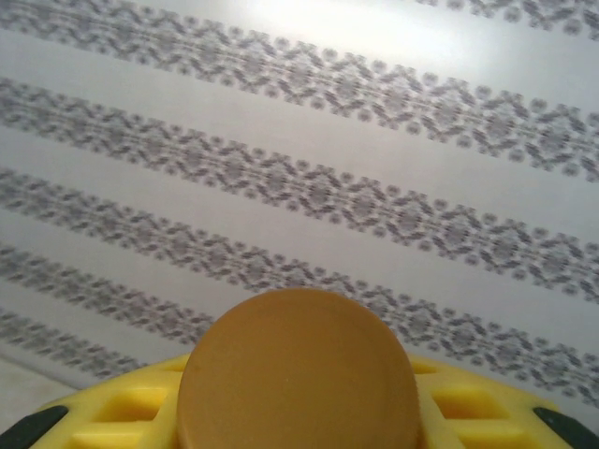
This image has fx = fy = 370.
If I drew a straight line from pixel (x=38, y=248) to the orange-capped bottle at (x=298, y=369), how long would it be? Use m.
It comes to 0.686 m.

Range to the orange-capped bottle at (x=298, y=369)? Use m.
It's roughly 0.065 m from the lens.

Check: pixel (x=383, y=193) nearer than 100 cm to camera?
yep

